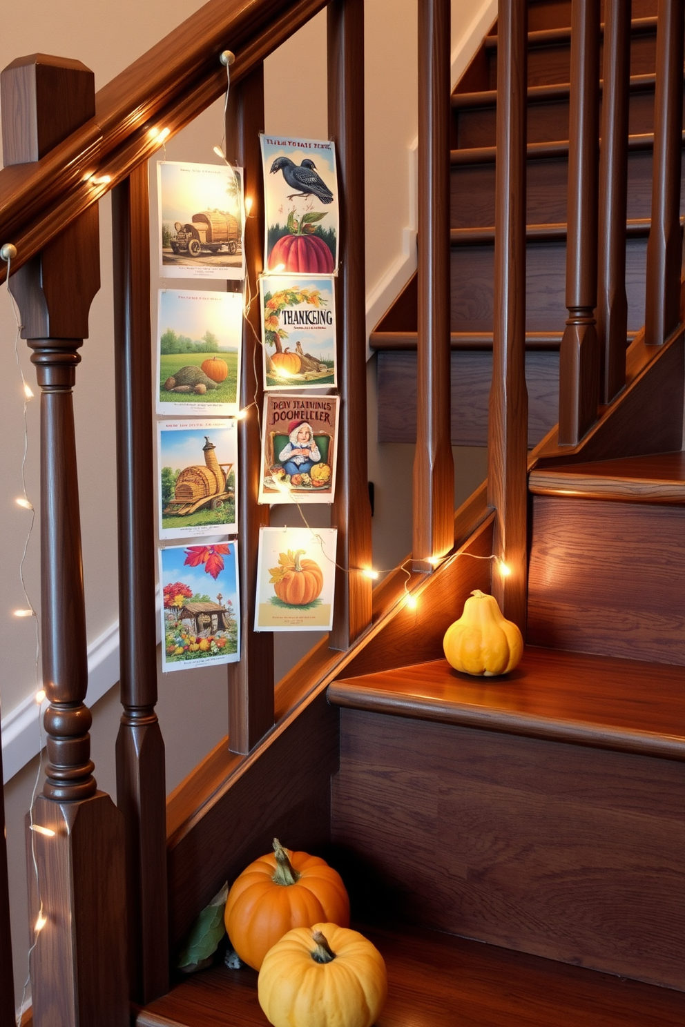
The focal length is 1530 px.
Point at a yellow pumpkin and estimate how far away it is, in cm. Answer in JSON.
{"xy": [483, 639], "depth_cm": 178.1}
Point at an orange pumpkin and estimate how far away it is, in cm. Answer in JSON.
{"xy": [282, 901], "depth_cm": 158.4}
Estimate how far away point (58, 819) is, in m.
1.50
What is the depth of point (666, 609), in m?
1.85
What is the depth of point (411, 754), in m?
1.74
